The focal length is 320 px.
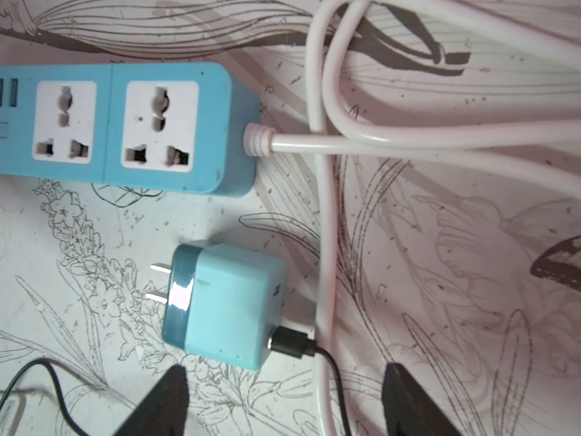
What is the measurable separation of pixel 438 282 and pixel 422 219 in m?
0.025

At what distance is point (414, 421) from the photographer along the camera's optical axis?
0.262ft

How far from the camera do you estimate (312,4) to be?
14.3cm

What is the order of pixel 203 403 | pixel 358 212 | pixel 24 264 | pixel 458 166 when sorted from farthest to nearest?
pixel 24 264
pixel 203 403
pixel 358 212
pixel 458 166

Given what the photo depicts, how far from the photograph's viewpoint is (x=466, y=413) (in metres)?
0.134

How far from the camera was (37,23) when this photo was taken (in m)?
0.180

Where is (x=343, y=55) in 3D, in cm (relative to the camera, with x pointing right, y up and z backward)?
(2.3, 6.5, -13.4)

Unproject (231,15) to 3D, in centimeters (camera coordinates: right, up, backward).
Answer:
(-2.9, 9.2, -15.2)

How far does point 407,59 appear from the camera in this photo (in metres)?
0.134

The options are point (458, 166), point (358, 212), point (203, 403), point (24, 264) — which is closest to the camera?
point (458, 166)

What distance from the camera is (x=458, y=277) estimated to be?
0.436 feet

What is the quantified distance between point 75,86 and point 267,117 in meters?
0.085

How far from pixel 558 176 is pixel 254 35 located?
0.136 metres

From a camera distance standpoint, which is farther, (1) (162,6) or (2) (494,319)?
(1) (162,6)

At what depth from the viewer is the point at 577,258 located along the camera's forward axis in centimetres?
12.3

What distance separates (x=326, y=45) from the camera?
0.461 ft

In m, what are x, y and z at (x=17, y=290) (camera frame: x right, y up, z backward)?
(-0.161, -0.040, -0.189)

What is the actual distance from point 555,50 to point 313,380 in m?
0.155

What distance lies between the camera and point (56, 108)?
0.140m

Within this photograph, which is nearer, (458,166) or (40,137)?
(458,166)

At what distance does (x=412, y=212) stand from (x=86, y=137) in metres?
0.144

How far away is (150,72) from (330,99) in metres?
0.074

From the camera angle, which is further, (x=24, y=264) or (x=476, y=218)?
(x=24, y=264)
